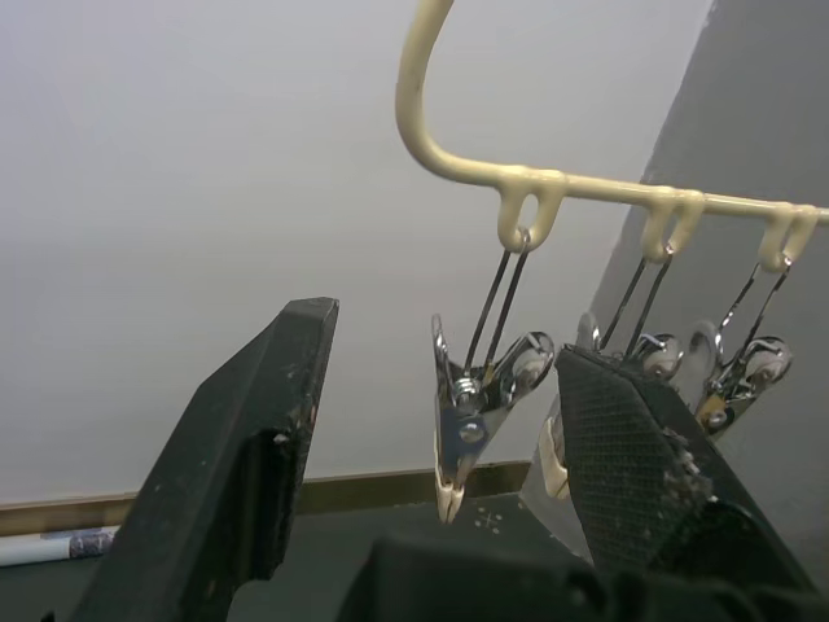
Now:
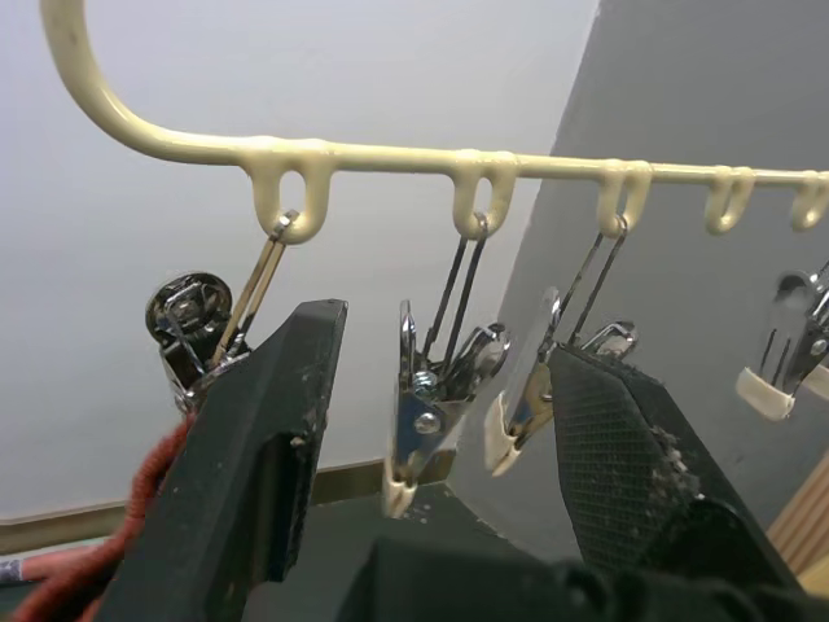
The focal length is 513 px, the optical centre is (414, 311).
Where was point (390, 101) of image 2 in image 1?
[487, 94]
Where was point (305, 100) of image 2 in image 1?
hidden
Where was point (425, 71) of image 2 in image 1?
[524, 64]
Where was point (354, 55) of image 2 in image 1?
[454, 48]
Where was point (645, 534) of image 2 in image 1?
on the gripper
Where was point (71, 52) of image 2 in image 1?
moved
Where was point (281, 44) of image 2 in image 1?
[385, 40]
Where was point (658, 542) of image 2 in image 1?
on the gripper
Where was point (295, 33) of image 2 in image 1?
[399, 28]
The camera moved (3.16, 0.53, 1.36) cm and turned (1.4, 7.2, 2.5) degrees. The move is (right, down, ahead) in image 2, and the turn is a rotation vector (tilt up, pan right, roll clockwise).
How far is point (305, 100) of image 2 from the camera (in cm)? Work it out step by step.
In image 1: hidden, so can't triangulate
Estimated depth ≈ 64.4 cm
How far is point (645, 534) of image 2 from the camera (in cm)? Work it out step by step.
In image 1: it moves with the camera, so can't triangulate
Estimated depth ≈ 6.7 cm
